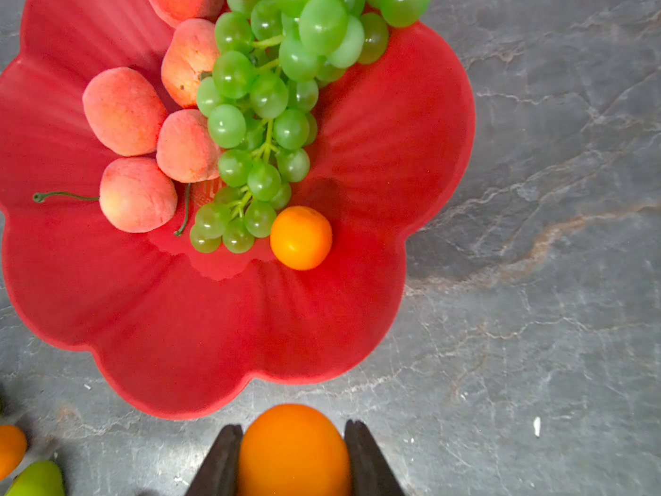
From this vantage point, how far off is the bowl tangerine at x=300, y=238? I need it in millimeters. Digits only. 159
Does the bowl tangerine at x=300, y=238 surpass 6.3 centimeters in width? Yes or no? No
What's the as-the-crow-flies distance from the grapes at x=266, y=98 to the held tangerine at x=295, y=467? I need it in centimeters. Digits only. 14.0
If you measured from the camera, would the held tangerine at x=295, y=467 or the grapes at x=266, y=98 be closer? held tangerine
